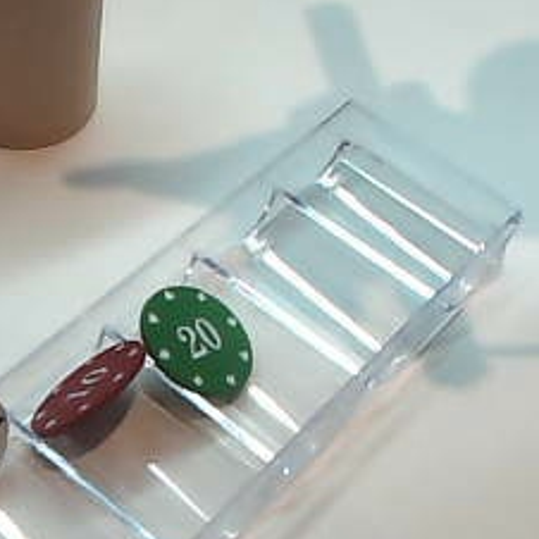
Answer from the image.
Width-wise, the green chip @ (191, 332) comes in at 3.8 cm.
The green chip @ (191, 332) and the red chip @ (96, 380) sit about 3.4 cm from each other.
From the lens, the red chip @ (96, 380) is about 30.7 cm away.
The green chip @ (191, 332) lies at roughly 32.6 cm from the camera.
